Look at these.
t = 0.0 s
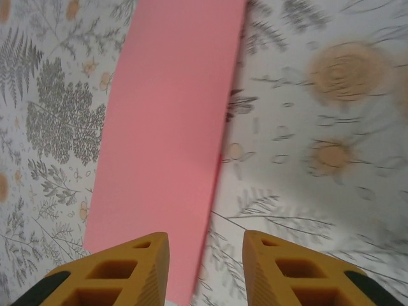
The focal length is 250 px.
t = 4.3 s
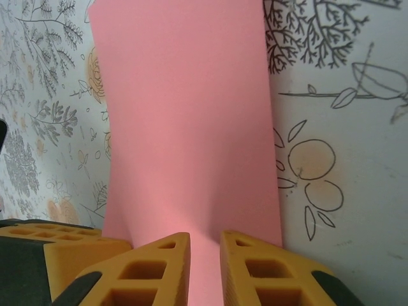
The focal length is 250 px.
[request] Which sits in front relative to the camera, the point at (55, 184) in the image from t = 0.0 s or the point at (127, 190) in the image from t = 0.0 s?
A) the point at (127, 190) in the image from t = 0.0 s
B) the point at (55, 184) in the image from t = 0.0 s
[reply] A) the point at (127, 190) in the image from t = 0.0 s
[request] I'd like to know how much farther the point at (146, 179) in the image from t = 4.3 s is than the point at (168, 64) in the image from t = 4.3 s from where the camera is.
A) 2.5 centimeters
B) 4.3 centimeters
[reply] A) 2.5 centimeters
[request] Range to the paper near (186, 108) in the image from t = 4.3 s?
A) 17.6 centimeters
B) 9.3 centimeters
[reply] B) 9.3 centimeters
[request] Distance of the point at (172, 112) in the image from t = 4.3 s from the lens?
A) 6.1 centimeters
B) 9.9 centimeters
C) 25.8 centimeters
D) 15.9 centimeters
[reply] B) 9.9 centimeters
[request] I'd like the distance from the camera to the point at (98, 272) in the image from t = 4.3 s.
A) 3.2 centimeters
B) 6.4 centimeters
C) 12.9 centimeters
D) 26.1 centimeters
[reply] B) 6.4 centimeters
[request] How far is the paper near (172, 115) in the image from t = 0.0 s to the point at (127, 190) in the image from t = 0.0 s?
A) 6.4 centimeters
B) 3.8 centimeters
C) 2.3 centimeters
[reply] A) 6.4 centimeters
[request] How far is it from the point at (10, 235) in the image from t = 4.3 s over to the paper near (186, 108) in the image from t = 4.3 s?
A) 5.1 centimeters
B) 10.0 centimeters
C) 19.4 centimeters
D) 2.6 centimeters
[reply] B) 10.0 centimeters
